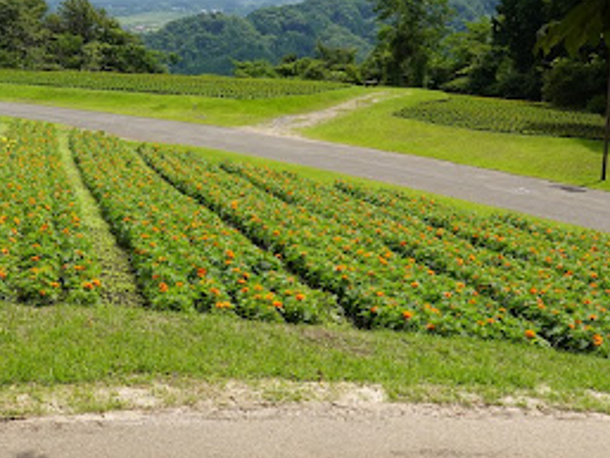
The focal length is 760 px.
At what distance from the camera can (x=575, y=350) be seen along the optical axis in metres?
11.6

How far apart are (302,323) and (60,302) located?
139 inches

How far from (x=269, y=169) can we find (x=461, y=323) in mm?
16649

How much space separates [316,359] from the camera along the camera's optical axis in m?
9.36

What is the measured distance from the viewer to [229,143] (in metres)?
37.7

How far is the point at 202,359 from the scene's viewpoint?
29.0ft

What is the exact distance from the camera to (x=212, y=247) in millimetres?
14133

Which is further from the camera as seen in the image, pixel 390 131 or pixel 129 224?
pixel 390 131

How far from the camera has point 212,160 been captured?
29.3m

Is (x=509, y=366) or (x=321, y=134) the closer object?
(x=509, y=366)

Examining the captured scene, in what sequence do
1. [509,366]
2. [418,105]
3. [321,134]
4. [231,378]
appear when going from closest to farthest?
1. [231,378]
2. [509,366]
3. [321,134]
4. [418,105]

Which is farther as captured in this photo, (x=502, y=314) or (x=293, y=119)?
(x=293, y=119)

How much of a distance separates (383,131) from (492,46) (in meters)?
31.3

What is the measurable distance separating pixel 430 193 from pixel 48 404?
22.0 meters

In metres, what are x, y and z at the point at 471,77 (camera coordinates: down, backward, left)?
(-13.80, -71.53, -14.56)

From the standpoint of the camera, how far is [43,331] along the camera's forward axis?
9123mm

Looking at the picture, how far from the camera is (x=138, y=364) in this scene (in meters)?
8.43

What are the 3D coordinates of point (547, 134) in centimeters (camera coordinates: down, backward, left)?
(-535, -4496, -1318)

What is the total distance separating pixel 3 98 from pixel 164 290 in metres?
49.5

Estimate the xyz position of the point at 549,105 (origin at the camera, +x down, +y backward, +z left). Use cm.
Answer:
(-872, -5639, -1671)

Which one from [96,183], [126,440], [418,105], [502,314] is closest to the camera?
[126,440]

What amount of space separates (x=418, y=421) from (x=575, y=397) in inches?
86.5

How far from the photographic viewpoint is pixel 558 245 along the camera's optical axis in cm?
1876
